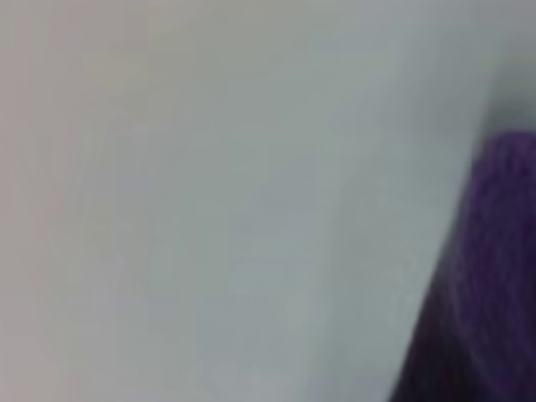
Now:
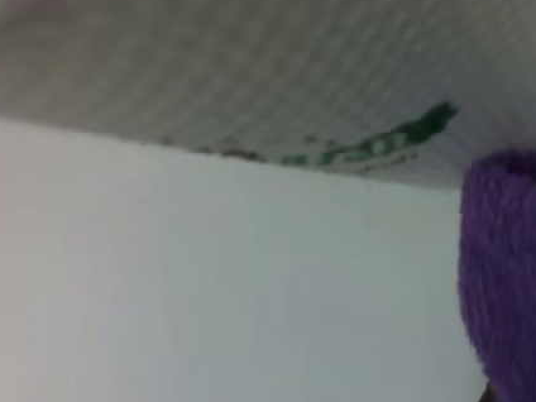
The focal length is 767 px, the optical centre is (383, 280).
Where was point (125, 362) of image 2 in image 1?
out of view
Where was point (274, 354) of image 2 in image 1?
out of view
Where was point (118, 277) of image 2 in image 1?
out of view
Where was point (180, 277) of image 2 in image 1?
out of view
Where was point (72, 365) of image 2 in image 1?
out of view
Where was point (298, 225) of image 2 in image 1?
out of view
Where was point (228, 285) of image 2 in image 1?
out of view
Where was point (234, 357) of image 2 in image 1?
out of view
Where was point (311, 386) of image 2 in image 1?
out of view
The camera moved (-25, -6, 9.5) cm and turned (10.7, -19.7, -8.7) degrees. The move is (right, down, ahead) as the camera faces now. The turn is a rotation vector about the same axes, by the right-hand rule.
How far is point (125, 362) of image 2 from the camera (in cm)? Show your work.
Same point in image 1: out of view, so can't triangulate
Depth by eye ≈ 21.8 cm
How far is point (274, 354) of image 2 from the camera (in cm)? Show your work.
Same point in image 1: out of view, so can't triangulate
Depth by eye ≈ 19.4 cm
